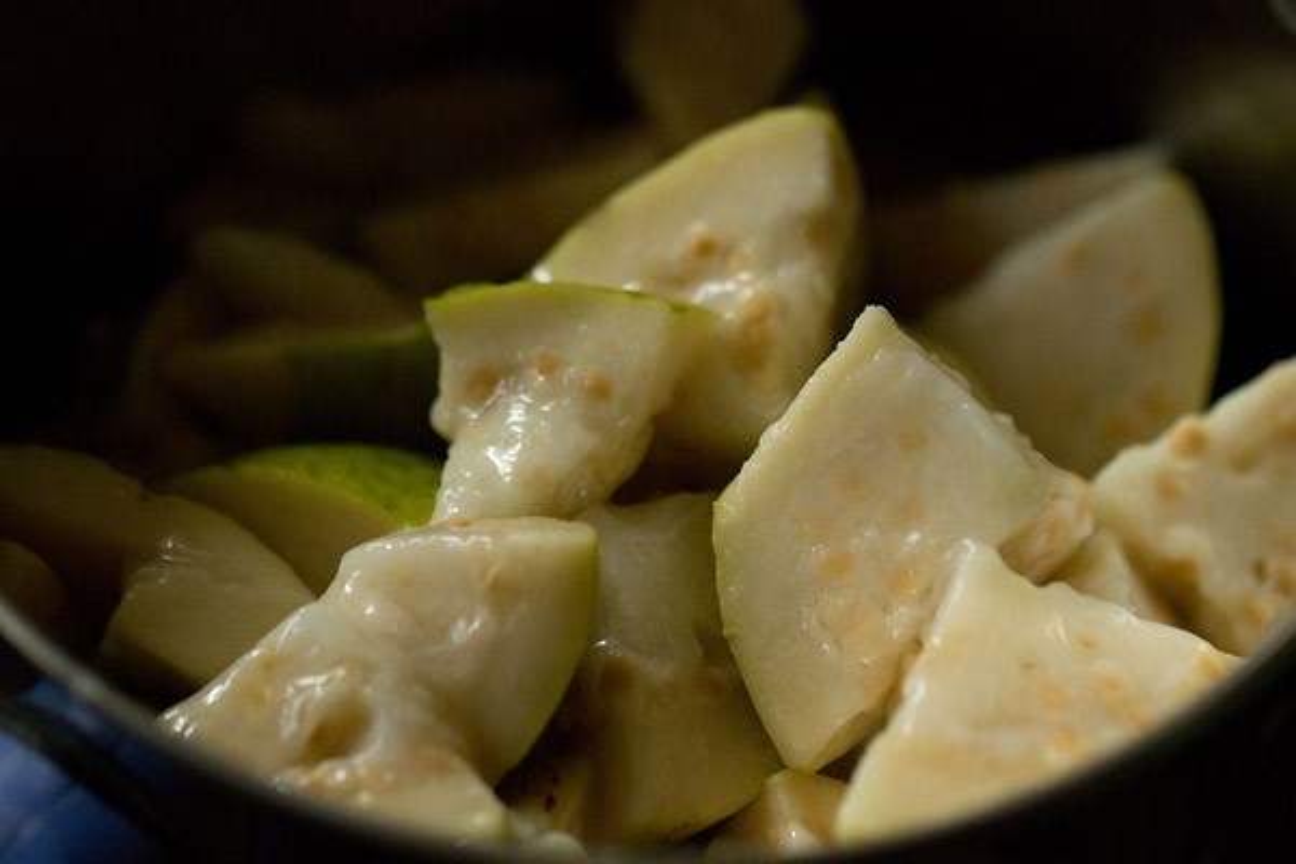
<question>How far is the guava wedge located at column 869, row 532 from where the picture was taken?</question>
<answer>26.2 centimetres</answer>
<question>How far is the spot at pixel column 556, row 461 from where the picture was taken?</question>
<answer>27.2 centimetres</answer>
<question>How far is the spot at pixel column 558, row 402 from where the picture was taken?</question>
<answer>27.9 centimetres</answer>
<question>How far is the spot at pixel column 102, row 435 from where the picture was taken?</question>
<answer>32.1 centimetres</answer>
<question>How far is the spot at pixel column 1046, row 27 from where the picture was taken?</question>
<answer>33.8 centimetres</answer>
